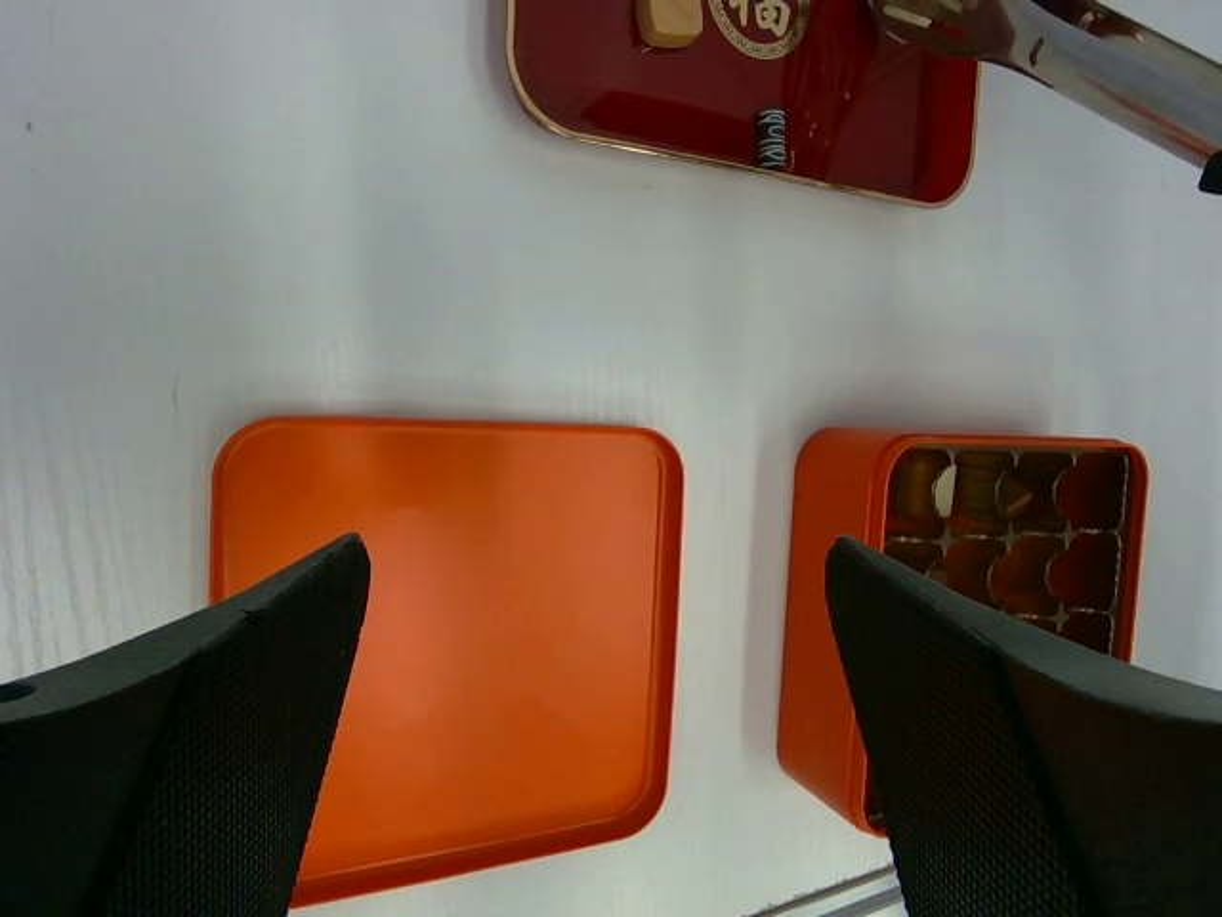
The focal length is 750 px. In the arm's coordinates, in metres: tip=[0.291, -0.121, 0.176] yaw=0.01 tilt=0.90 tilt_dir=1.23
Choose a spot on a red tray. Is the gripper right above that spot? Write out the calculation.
Red tray: at (881, 113)
Where the gripper would land: (438, 490)
Error right in the picture: about 0.217 m
Error up in the picture: about 0.179 m
Picture right, in the arm's axes = (cos(yaw), sin(yaw)) = (cos(0.01), sin(0.01)) = (1.000, 0.010)
Picture up, in the arm's axes = (-sin(yaw), cos(yaw)) = (-0.010, 1.000)
Move = error right * picture right + error up * picture up = 0.217 * (1.000, 0.010) + 0.179 * (-0.010, 1.000) = (0.215, 0.181) m
Target = tip + move = (0.291, -0.121) + (0.215, 0.181) = (0.506, 0.060) m
Length of the move = sqrt(0.215^2 + 0.181^2) = 0.281 m
Lined up (within 0.02 m)? 0.281 >= 0.02, so no
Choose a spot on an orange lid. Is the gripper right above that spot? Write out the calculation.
Orange lid: at (503, 736)
Where the gripper would land: (438, 490)
Error right in the picture: about 0.027 m
Error up in the picture: about -0.106 m
Picture right, in the arm's axes = (cos(yaw), sin(yaw)) = (cos(0.01), sin(0.01)) = (1.000, 0.010)
Picture up, in the arm's axes = (-sin(yaw), cos(yaw)) = (-0.010, 1.000)
Move = error right * picture right + error up * picture up = 0.027 * (1.000, 0.010) + (-0.106) * (-0.010, 1.000) = (0.028, -0.106) m
Target = tip + move = (0.291, -0.121) + (0.028, -0.106) = (0.319, -0.227) m
Length of the move = sqrt(0.028^2 + (-0.106)^2) = 0.110 m
Lined up (within 0.02 m)? 0.110 >= 0.02, so no
